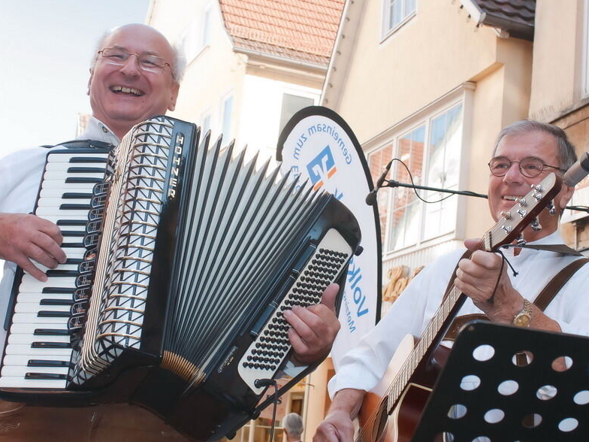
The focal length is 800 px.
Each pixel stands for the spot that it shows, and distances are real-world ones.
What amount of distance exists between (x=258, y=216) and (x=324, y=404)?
9.01 meters

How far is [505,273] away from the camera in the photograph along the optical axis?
7.33 ft

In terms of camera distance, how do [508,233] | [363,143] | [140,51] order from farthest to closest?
[363,143] > [140,51] > [508,233]

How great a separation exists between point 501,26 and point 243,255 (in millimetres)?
6137

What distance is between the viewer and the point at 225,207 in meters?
2.39

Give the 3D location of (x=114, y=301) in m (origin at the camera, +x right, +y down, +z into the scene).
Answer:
(-0.46, 0.21, 2.05)

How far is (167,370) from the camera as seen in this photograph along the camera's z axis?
7.21ft

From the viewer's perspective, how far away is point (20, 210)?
2.47m

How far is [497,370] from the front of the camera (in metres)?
1.77

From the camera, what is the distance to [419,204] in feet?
30.2

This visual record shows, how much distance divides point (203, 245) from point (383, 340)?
0.91 m

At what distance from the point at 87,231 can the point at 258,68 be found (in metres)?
12.1

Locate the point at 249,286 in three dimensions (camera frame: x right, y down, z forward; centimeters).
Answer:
(-13, 19, 235)

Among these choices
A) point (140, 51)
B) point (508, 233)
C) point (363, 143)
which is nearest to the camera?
point (508, 233)

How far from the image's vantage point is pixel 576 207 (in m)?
4.32

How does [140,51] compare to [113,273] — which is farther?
[140,51]

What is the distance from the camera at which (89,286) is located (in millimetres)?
2160

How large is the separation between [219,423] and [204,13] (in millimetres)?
14864

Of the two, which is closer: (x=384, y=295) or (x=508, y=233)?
(x=508, y=233)

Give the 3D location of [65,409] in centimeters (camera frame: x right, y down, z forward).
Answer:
(-66, 54, 230)

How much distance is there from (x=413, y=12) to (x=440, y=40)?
89 cm

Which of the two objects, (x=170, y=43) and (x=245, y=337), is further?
(x=170, y=43)

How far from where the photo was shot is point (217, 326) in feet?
7.49
